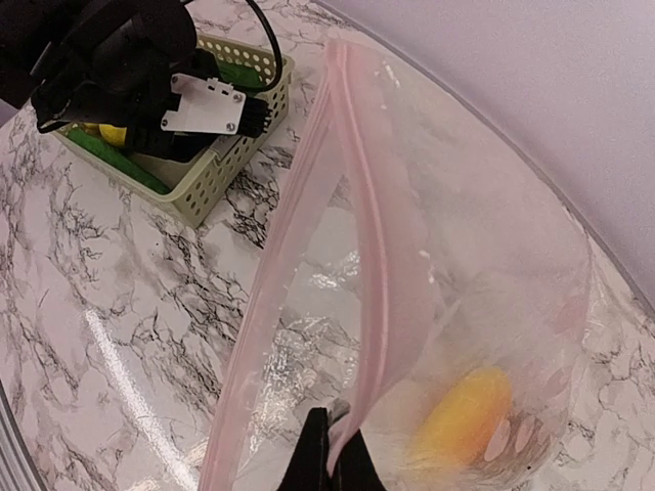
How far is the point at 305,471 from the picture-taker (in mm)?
64

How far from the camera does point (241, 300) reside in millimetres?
333

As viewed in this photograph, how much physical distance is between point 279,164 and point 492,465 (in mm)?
393

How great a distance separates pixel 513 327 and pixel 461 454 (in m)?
0.138

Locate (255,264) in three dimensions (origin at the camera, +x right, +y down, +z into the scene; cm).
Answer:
(-6.3, 2.2, 34.7)

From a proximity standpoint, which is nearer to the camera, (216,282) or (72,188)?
(216,282)

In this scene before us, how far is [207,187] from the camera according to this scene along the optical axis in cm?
32.7

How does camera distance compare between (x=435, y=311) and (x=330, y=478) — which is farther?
(x=435, y=311)

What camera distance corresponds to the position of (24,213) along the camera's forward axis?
0.380 m

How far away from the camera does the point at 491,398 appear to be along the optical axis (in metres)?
0.289

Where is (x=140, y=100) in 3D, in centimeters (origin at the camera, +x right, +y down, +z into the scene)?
(-14.5, -11.5, 24.7)

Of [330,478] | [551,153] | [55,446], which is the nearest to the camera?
[330,478]

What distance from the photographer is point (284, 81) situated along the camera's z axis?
0.356 meters

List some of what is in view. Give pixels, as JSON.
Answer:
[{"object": "stiffer zipper", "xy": [378, 226]}]

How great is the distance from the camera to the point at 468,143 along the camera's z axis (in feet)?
1.300

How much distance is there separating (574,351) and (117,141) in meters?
0.574

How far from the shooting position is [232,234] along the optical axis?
360 millimetres

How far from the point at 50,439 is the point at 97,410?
8.5 centimetres
